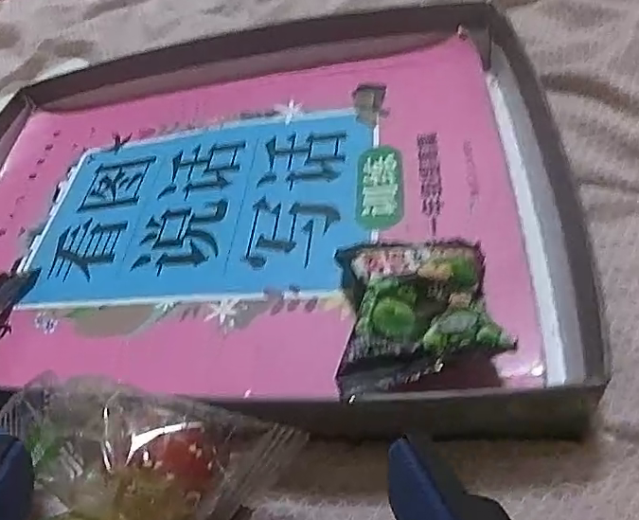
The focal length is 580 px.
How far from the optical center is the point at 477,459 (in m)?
0.158

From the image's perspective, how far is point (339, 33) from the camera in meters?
0.311

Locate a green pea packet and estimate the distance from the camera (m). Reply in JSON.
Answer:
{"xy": [420, 317], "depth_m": 0.164}

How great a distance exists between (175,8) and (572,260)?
36.9cm

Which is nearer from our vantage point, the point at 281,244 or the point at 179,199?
the point at 281,244

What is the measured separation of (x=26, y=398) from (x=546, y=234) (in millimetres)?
185

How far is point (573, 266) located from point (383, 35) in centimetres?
18.5

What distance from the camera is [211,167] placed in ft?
0.917

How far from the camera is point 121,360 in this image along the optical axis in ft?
0.688

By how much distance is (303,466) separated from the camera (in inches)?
6.67

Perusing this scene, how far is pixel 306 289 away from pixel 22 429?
4.45 inches

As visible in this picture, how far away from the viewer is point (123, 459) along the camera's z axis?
0.133 meters

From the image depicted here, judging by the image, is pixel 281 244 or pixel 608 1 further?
pixel 608 1

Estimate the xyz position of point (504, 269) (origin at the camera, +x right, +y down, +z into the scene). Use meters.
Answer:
(0.067, 0.003, 0.203)

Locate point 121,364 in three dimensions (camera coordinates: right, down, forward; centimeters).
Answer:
(-7.4, 4.0, 20.8)

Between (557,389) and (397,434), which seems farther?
(397,434)

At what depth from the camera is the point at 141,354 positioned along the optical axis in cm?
21.0

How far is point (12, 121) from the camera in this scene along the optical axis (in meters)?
0.335
